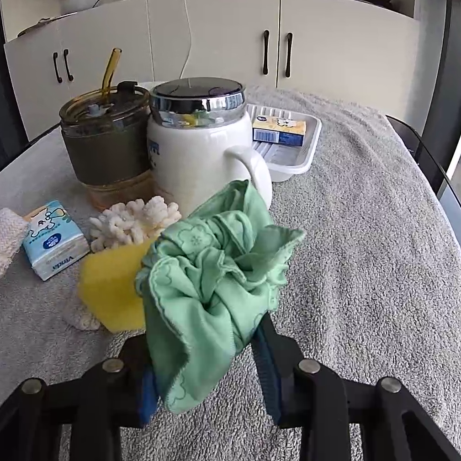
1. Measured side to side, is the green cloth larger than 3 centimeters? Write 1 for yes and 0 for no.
1
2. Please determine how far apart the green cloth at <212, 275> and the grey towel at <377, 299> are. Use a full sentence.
The actual distance between the green cloth at <212, 275> and the grey towel at <377, 299> is close to 16.1 centimeters.
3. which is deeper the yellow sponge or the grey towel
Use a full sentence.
Between the yellow sponge and the grey towel, the more distant from the lens is the grey towel.
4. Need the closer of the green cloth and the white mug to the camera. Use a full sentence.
Between the green cloth and the white mug, the one closer to the camera is the green cloth.
